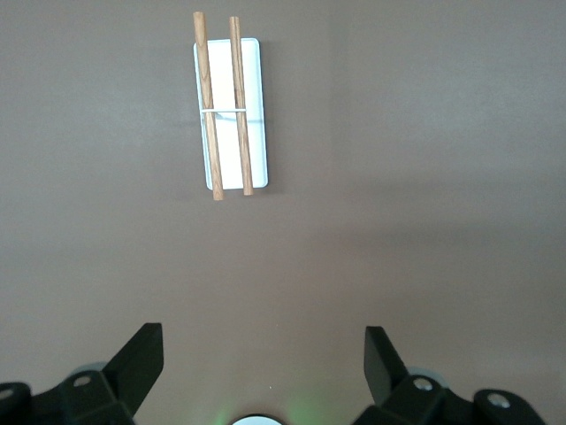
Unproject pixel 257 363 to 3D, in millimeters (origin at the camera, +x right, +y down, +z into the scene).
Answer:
(-54, 286, 664)

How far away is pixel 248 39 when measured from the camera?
0.543m

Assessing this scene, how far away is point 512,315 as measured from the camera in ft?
2.124

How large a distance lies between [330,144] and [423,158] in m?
0.163

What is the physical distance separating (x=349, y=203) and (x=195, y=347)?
401 mm

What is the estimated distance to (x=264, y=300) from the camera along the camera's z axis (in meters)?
0.639

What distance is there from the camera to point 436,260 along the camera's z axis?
62.7 centimetres

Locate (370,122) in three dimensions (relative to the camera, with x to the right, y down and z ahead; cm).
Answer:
(14.4, -15.9, 58.0)

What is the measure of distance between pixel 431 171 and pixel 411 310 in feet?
0.856

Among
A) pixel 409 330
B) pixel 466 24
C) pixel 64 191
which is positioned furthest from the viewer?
pixel 409 330

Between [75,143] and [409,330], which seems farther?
[409,330]

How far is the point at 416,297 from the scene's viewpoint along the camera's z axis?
64.0cm

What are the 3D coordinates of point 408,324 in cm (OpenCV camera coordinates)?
(23.3, 20.6, 65.0)

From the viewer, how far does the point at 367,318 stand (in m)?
0.647

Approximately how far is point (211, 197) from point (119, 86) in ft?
0.774

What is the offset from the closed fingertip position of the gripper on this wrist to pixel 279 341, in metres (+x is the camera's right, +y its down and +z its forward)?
(-0.001, 0.177, 0.491)

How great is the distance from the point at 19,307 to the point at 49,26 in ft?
1.639

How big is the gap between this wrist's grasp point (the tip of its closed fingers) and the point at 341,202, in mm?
463

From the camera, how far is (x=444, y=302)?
2.107 ft

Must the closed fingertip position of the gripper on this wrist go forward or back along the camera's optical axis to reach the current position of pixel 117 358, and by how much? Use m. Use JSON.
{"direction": "back", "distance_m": 0.044}

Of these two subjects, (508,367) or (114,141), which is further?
(508,367)

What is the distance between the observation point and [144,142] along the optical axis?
1.914 feet

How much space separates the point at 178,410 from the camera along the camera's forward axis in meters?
0.683

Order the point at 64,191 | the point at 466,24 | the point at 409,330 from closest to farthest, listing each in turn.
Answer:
the point at 466,24 → the point at 64,191 → the point at 409,330

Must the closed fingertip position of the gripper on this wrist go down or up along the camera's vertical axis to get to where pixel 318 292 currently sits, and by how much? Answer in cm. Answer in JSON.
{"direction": "down", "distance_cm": 7.9}

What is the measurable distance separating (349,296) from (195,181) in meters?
0.349

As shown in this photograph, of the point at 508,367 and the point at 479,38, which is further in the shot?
the point at 508,367
